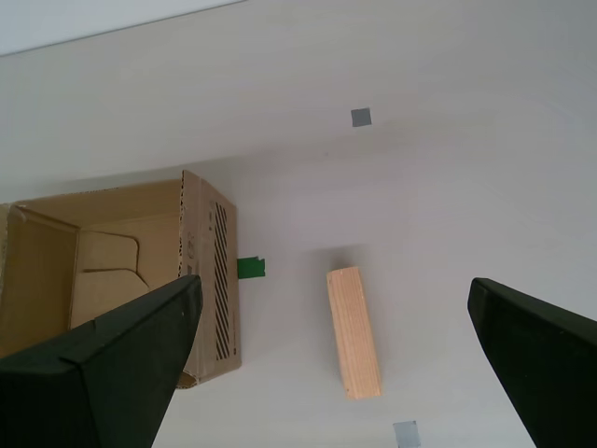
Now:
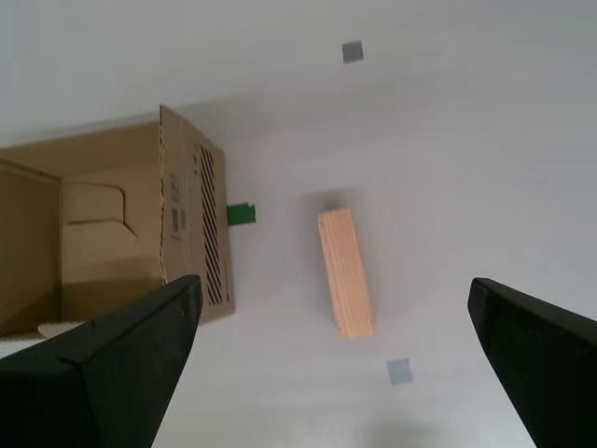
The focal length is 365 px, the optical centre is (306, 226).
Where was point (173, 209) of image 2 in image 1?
[189, 266]
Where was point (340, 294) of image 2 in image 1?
[348, 353]
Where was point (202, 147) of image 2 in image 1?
[217, 203]
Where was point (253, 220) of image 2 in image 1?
[262, 274]
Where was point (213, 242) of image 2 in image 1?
[223, 295]
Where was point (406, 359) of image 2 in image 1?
[413, 422]
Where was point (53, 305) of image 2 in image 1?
hidden
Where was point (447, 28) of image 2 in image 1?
[449, 97]
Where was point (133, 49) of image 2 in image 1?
[156, 108]
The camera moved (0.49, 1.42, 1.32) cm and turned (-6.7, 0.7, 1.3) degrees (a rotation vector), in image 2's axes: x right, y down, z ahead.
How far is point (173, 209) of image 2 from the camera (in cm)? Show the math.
Match in image 1: (189, 266)
Lens distortion: small
With the camera's turn undone = (189, 266) rotated by (6.7, -0.7, -1.3) degrees = (185, 226)
Shift in y = 226 - 209 = 17 px
Pixels from centre = 226 - 226 = 0 px
Depth = (focal length · move down - pixels from centre · move ahead) / shift = (365 · 1.42 - 0 · 1.32) / 17 = (518.3 - 0) / 17 = 518.3 / 17 = 30.5 cm
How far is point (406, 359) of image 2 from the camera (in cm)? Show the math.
Match in image 1: (413, 422)
Lens distortion: small
With the camera's turn undone = (413, 422) rotated by (6.7, -0.7, -1.3) degrees = (406, 367)
Shift in y = 367 - 359 = 8 px, too small to triangulate
Estimated depth ≈ 39.8 cm
